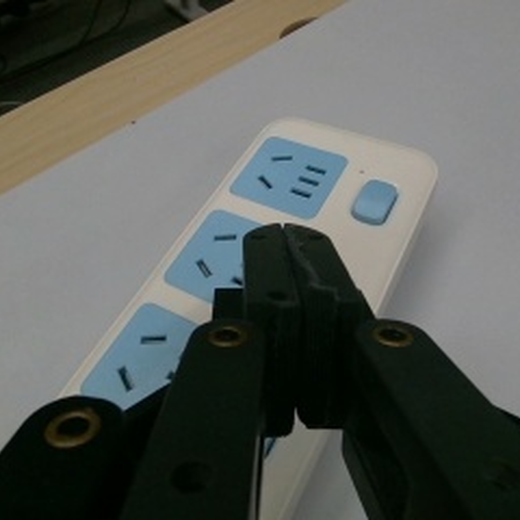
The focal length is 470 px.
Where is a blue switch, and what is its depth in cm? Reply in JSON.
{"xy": [375, 202], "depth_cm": 16.2}
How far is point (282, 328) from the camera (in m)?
0.078
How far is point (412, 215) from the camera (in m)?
0.160
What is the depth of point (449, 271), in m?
0.179
